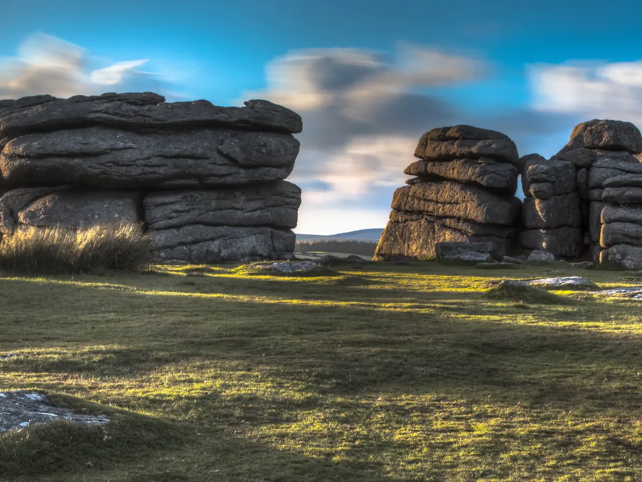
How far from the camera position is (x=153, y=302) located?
1741 centimetres

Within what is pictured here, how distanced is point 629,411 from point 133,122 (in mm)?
33110

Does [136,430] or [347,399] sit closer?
[136,430]

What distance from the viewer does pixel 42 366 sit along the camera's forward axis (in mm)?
10686

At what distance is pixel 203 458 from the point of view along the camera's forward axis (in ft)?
22.8

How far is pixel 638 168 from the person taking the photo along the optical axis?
129 feet

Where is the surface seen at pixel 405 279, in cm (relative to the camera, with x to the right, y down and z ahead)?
(327, 149, 2723)

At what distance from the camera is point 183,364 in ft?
36.9

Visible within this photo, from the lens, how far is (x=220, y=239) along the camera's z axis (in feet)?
125

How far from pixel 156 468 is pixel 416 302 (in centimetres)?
1321

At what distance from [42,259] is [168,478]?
18.8 m

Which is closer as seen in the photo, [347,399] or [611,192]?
[347,399]

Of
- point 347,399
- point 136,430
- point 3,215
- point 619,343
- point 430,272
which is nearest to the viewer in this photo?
point 136,430

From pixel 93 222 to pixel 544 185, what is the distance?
25563mm

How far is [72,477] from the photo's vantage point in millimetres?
6152

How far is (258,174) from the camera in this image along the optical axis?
39831mm

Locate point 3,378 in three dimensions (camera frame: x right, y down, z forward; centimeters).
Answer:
(-437, 189, 977)

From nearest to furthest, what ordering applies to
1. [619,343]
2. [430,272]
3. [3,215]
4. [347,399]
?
[347,399] → [619,343] → [430,272] → [3,215]

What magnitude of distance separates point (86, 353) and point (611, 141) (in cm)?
4015

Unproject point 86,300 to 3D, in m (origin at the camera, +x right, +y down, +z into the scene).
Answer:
(-5.77, 1.46, 17.47)

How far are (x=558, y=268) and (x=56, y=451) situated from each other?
1172 inches

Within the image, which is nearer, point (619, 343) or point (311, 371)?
point (311, 371)

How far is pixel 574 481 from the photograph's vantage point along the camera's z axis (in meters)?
6.80
